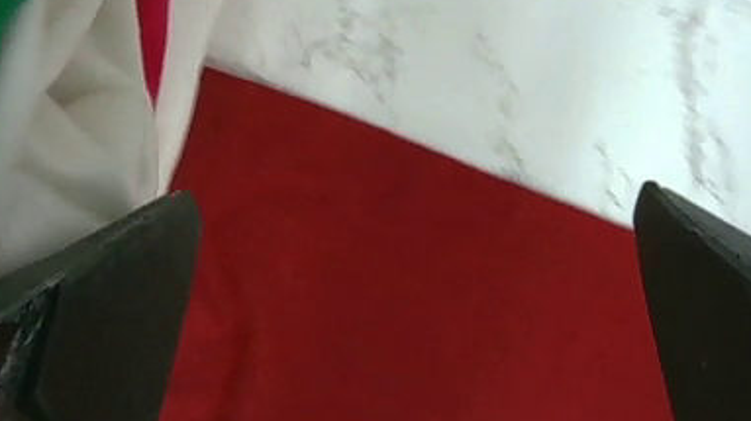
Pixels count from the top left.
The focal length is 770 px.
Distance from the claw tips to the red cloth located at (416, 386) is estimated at 7.8 inches.
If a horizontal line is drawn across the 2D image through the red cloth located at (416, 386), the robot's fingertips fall above it.
